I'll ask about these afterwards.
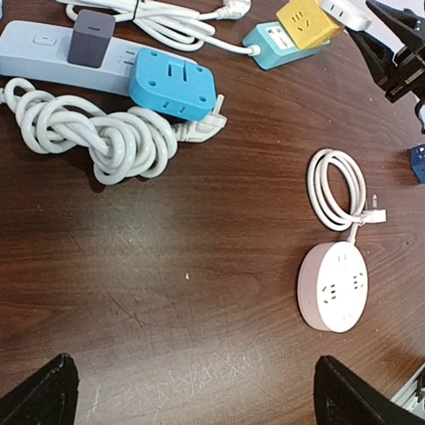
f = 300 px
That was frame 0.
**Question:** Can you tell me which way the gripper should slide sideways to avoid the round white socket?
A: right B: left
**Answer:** B

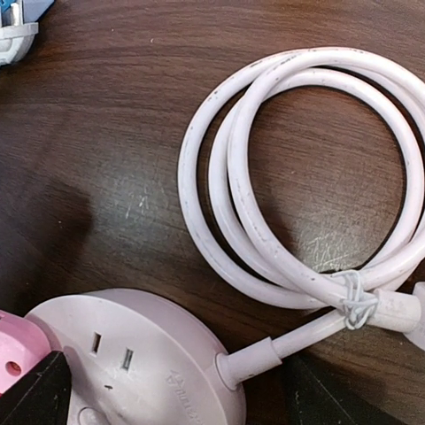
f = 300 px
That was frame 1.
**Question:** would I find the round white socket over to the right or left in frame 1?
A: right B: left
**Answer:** B

